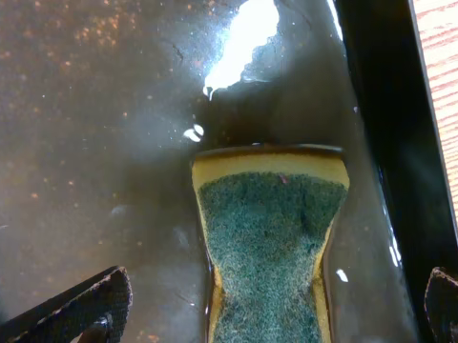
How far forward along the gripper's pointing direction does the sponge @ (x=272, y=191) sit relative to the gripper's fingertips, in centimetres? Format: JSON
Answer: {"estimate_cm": 1.4}
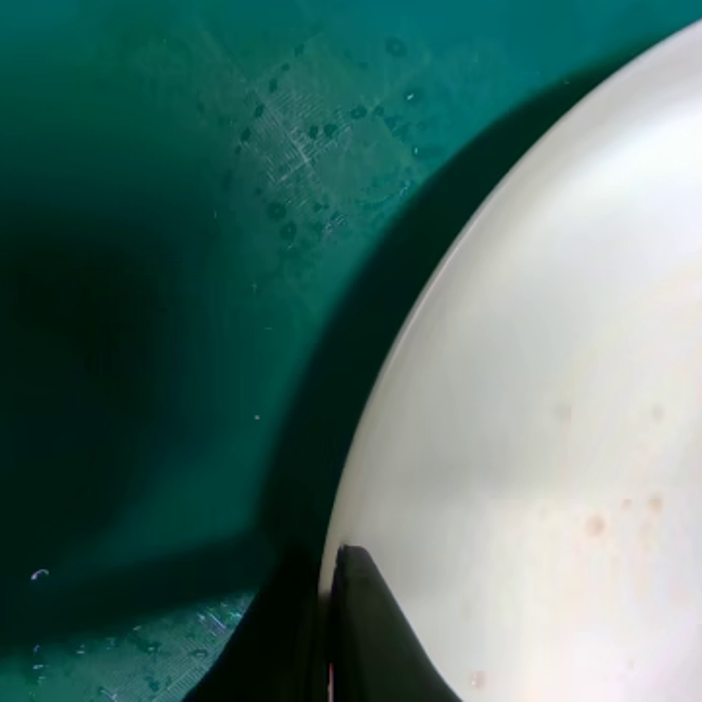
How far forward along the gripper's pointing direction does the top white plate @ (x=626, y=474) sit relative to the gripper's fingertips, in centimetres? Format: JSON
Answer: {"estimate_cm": 2.3}
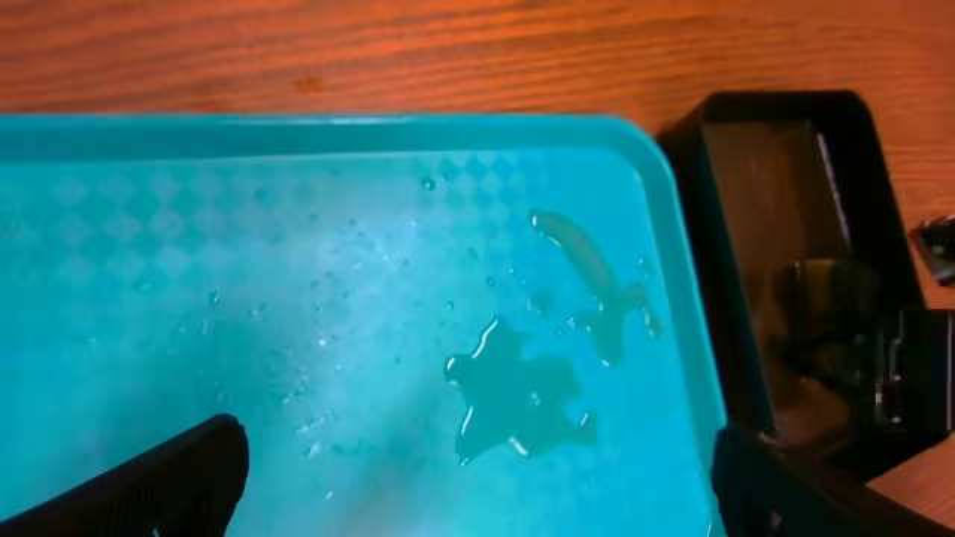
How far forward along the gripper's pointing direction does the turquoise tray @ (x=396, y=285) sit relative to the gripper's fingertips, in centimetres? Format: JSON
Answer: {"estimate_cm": 15.5}
